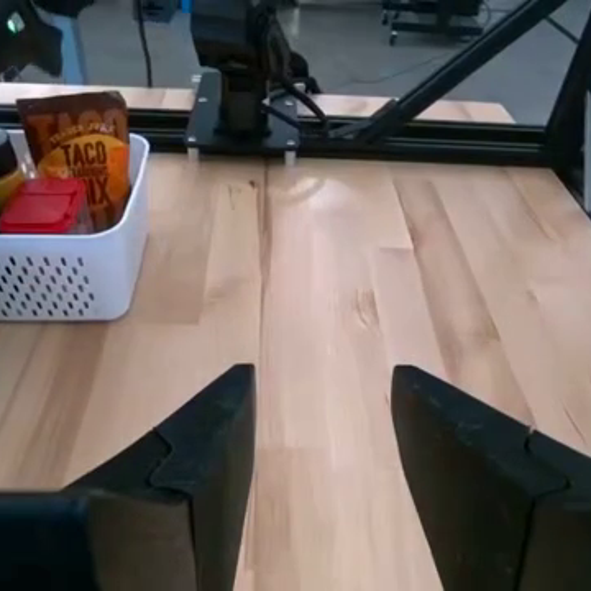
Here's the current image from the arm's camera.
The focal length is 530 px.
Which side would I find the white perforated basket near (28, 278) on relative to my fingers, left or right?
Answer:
left
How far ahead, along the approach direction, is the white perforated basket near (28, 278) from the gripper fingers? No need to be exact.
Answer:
0.25 m
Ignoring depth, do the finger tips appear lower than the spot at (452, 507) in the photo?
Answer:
no
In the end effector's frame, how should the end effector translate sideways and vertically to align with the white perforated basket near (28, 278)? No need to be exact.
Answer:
left 0.18 m and down 0.05 m
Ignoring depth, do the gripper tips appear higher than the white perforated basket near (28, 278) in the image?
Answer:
no
